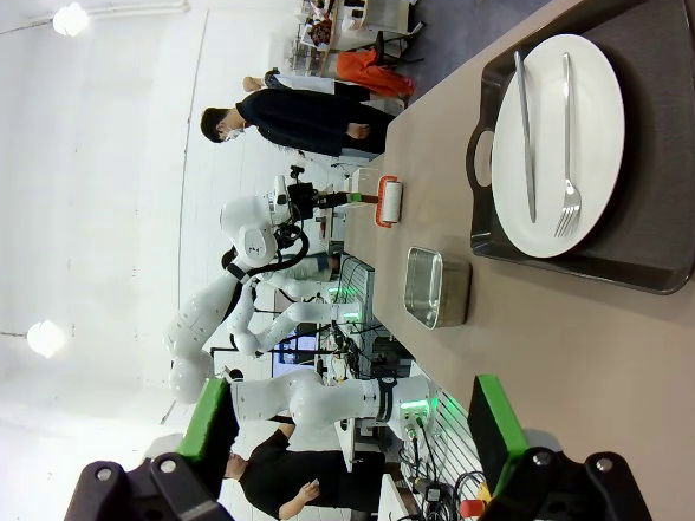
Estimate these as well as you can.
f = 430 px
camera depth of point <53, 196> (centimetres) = 385.2
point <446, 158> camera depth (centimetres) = 81.2
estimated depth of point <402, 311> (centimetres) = 102.0
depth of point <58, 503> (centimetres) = 253.4
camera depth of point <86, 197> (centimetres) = 395.4
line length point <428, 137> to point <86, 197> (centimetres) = 425.3
